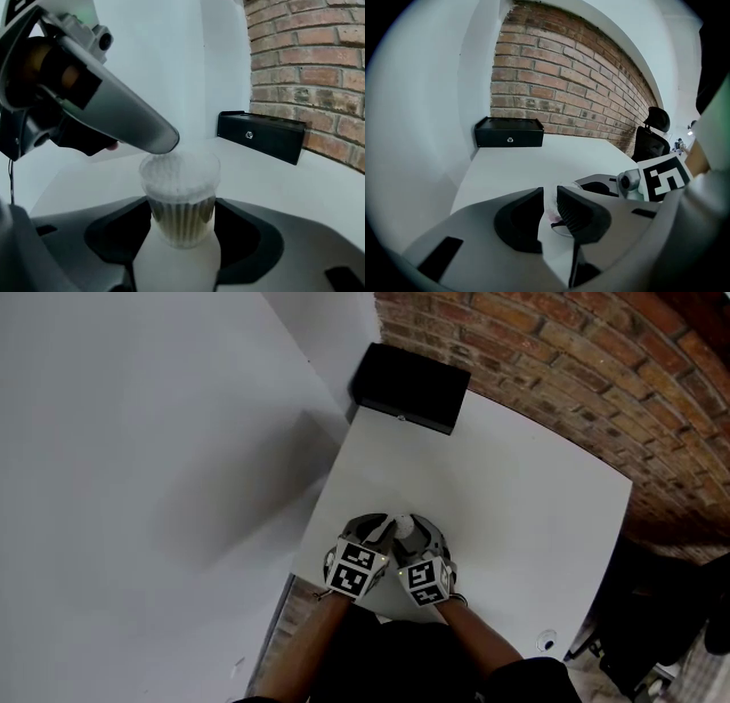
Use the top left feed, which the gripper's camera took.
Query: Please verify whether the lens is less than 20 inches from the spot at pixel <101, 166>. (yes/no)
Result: yes
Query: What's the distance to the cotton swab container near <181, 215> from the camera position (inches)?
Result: 2.7
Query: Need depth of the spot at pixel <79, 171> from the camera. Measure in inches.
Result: 8.4
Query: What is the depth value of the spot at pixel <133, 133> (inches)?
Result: 2.6
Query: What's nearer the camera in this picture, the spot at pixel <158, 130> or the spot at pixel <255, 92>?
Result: spot at pixel <158, 130>
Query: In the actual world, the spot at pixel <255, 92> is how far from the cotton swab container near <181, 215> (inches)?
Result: 18.2
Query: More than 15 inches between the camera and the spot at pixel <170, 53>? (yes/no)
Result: no
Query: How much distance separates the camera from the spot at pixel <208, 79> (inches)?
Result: 12.6
